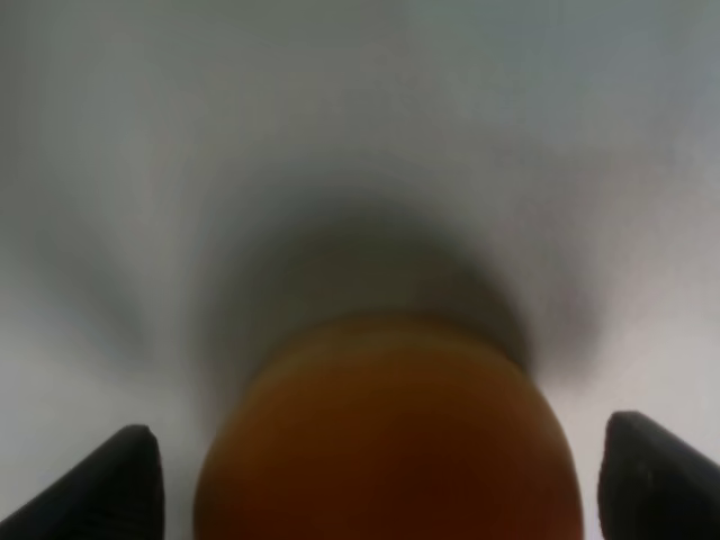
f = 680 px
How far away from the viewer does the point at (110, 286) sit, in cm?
Approximately 13.5 centimeters.

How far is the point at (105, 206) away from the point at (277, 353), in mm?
My estimate is 44 millimeters.

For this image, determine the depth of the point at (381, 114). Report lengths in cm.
Looks like 11.4 centimeters.

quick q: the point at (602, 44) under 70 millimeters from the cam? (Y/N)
N.

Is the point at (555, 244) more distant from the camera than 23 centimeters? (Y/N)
N.

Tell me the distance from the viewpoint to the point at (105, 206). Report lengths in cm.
12.6 centimeters or so.

